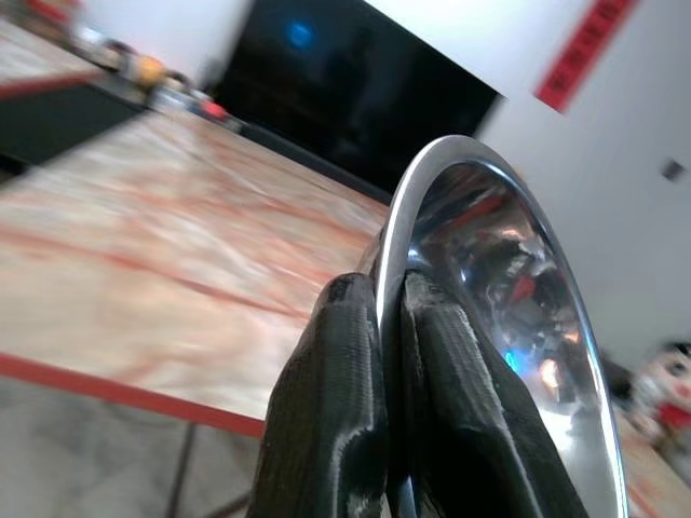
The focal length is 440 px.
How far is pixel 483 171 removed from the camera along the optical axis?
0.15 metres

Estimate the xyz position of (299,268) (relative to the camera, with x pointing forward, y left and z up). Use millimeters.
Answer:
(540, 60, -6)

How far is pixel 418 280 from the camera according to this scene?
0.09 metres

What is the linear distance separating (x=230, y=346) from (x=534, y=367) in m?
0.23

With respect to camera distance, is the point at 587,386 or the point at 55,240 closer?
the point at 587,386

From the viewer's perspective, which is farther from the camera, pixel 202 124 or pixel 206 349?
pixel 202 124

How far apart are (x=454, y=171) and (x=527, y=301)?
0.09m

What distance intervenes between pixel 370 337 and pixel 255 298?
1.206ft

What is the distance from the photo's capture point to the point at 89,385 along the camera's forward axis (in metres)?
0.26

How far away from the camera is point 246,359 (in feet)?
1.11

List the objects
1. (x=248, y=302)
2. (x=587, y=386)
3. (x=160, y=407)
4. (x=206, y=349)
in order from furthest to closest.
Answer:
1. (x=248, y=302)
2. (x=206, y=349)
3. (x=160, y=407)
4. (x=587, y=386)

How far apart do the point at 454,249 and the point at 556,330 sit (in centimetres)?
7.3

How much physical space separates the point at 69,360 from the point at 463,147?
0.25 metres

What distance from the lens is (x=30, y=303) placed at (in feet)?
0.90

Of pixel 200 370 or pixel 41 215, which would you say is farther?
pixel 41 215

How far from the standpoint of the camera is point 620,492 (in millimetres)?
184

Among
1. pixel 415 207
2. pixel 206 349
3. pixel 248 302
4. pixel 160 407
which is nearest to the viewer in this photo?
pixel 415 207

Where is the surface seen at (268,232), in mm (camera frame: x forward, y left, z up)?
(587, 107, 41)

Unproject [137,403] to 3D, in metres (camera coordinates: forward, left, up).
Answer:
(0.268, 0.129, -0.085)

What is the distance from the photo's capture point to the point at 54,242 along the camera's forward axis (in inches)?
13.32

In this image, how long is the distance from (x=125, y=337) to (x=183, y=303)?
0.07 metres

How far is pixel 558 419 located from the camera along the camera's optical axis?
0.654 feet

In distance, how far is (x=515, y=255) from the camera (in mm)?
192
